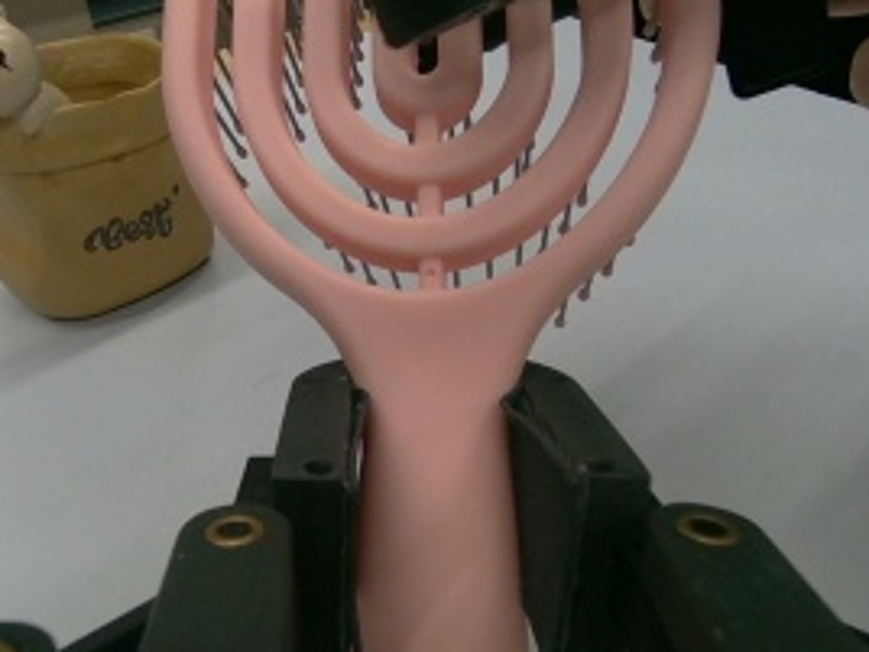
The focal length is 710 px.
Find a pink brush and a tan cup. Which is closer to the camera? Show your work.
Pink brush: at (432, 335), depth ≈ 8.2 cm
Tan cup: at (98, 225), depth ≈ 24.1 cm
Compare the depths: 8.2 < 24.1
Closer to the camera: pink brush
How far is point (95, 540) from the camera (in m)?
0.20
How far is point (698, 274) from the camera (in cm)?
27.6
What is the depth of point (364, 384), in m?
0.09
